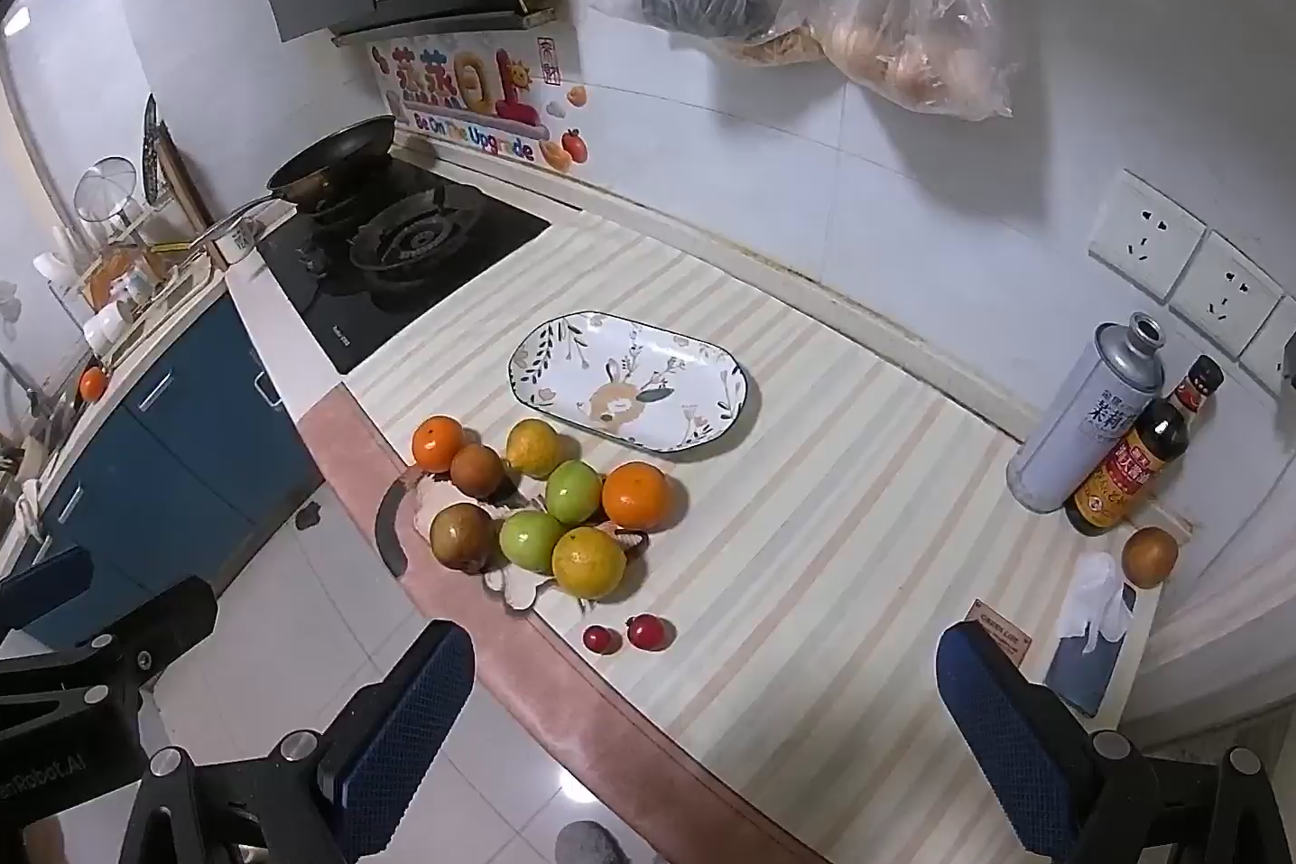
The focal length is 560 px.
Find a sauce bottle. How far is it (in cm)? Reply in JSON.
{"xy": [1157, 441], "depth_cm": 38.0}
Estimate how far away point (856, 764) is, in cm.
40.9
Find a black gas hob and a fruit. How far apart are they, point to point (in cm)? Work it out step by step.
Black gas hob: at (359, 265), depth ~ 72.2 cm
Fruit: at (590, 562), depth ~ 45.9 cm
Difference across the image ~ 60.3 cm
Depth difference = 72.2 - 45.9 = 26.3 cm
Straight-line distance = sqrt(difference across the image**2 + depth difference**2) = sqrt(60.3**2 + 26.3**2) = 65.8 cm
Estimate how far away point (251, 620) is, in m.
1.227
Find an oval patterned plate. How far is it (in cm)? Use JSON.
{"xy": [635, 384], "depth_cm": 62.2}
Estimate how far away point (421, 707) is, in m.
0.085
